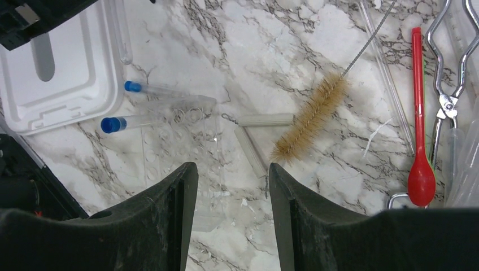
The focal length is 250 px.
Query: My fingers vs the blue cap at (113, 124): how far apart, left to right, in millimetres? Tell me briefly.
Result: Relative to the jaws, the side-to-side position of the blue cap at (113, 124) is 99mm left.
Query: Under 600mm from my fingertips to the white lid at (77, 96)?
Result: yes
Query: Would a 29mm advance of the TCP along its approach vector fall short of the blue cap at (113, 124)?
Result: yes
